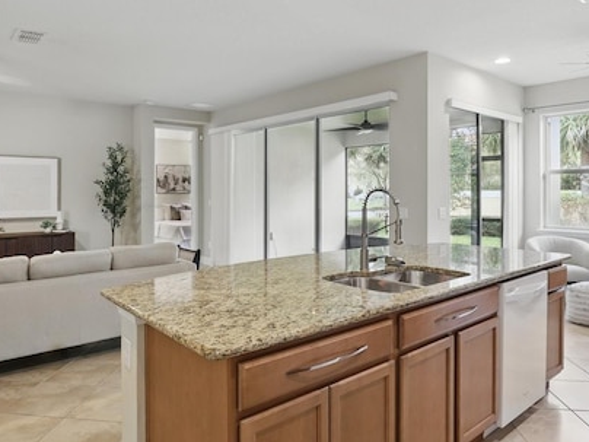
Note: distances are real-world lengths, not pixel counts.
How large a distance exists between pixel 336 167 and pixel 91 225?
370cm

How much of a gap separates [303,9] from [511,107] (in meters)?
3.58

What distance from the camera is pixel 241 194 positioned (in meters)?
7.11

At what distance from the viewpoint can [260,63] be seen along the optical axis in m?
4.75

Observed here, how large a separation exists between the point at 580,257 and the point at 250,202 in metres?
4.23

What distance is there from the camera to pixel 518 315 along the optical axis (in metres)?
2.58

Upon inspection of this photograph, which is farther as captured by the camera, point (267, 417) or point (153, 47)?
point (153, 47)

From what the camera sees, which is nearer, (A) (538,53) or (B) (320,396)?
(B) (320,396)

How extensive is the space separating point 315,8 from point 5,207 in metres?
4.97

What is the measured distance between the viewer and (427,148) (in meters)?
4.55

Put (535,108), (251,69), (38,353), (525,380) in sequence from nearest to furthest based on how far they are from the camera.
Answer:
(525,380)
(38,353)
(251,69)
(535,108)

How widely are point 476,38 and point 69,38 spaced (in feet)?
11.7

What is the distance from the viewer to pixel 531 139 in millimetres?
6033

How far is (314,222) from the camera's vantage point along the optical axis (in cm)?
603

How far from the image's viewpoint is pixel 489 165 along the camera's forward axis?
5835 millimetres

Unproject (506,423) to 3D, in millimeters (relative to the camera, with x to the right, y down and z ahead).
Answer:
(1101, 1054, 2576)

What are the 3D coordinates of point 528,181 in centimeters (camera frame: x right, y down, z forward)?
(298, -52, 612)

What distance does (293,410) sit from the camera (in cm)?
147

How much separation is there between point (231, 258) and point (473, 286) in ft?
17.6

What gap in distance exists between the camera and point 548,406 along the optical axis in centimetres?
299

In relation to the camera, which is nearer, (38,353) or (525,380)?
(525,380)

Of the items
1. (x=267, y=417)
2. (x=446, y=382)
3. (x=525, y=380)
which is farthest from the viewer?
(x=525, y=380)

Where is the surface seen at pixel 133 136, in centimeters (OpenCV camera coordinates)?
(-251, -132, 697)
